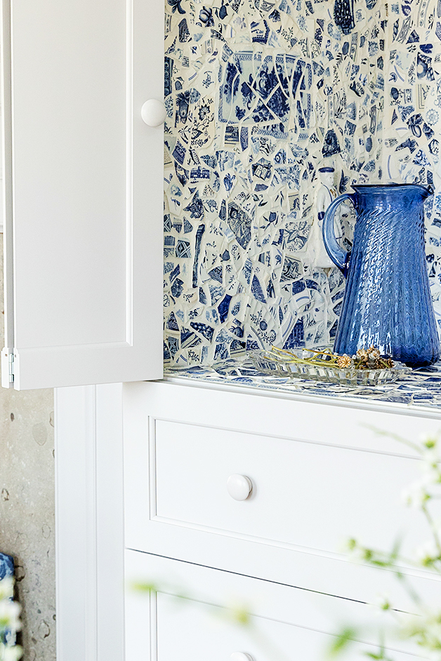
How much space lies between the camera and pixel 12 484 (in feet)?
9.10

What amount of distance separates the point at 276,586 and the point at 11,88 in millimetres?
716

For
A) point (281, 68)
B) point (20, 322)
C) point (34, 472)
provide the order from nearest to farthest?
point (20, 322) < point (281, 68) < point (34, 472)

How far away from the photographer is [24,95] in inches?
59.7

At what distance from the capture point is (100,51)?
1.57 metres

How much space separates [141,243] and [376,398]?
403 mm

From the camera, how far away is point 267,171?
183 cm

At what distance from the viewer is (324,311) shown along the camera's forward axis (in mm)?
1971

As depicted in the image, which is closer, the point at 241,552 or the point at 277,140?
the point at 241,552

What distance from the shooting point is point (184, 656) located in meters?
1.64

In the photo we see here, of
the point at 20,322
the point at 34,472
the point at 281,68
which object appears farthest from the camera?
the point at 34,472

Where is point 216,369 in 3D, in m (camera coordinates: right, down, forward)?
(-0.01, 0.06, 1.69)

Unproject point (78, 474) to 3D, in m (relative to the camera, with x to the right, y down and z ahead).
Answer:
(-0.32, 0.32, 2.61)

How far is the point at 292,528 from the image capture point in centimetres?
150

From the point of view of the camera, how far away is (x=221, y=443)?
1574mm

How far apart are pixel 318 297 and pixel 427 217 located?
229 millimetres

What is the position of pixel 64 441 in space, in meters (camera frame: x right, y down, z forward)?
(-0.35, 0.25, 2.64)

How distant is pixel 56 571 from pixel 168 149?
4.33 feet

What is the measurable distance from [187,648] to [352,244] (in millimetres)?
658

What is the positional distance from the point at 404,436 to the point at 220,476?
31 cm

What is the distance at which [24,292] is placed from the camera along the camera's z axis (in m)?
1.53

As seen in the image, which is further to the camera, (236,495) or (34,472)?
(34,472)
